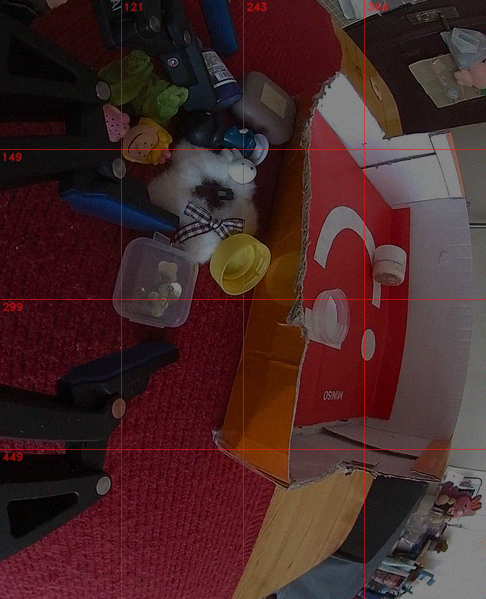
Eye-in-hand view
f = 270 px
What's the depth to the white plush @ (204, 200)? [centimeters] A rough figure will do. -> Close to 12 cm.
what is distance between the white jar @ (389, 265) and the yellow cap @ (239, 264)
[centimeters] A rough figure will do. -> Roughly 18 cm in a straight line.
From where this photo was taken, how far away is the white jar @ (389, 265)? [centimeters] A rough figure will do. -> 24 cm, roughly.
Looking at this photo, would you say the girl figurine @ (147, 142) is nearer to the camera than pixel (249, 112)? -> Yes
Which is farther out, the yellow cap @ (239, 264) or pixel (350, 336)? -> Pixel (350, 336) is deeper.
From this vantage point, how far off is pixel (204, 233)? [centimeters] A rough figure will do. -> It's 12 cm away.
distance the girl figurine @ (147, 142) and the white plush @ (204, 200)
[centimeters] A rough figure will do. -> The distance is about 4 cm.
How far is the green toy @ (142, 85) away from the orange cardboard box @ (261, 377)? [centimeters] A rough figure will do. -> Around 15 cm.
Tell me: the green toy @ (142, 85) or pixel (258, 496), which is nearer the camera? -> Closer: the green toy @ (142, 85)
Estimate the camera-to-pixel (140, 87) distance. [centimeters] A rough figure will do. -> The camera is 9 cm from pixel (140, 87).
